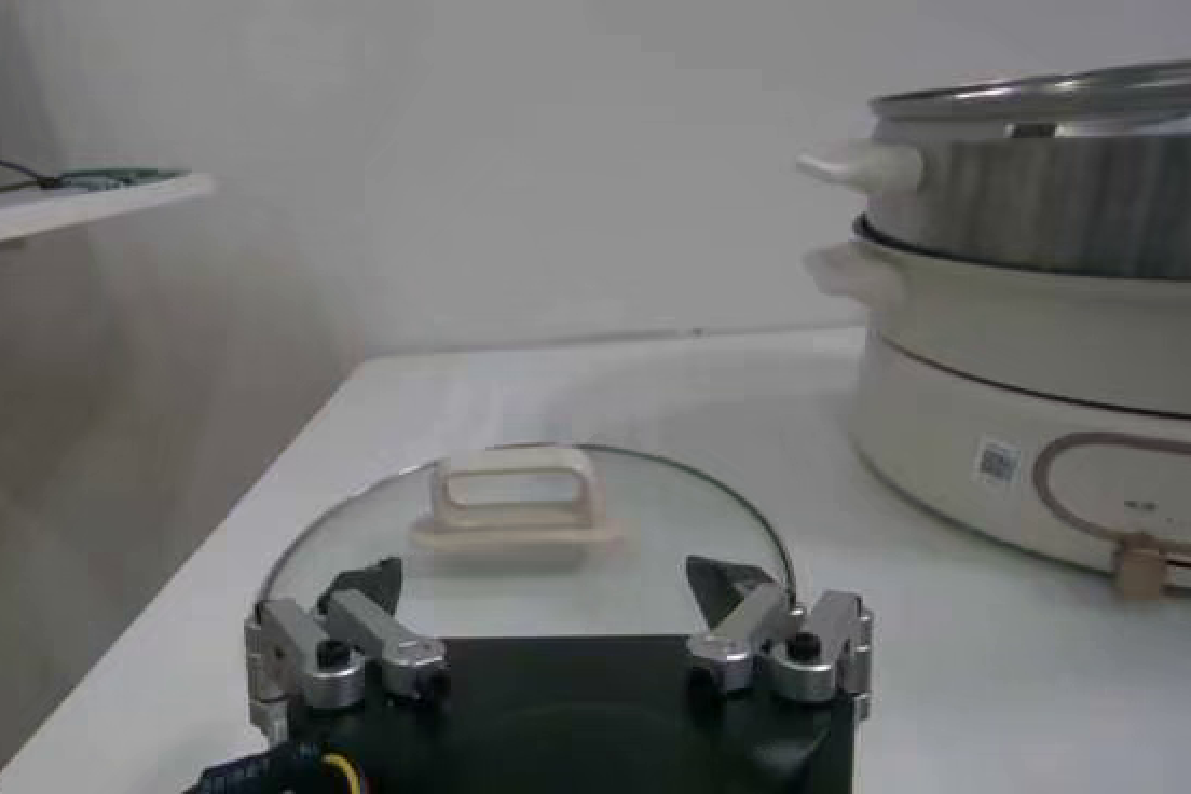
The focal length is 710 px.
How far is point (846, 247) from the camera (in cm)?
42.3
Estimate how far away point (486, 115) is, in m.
0.68
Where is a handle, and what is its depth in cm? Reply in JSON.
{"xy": [874, 167], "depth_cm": 36.2}
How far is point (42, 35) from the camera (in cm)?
69.8
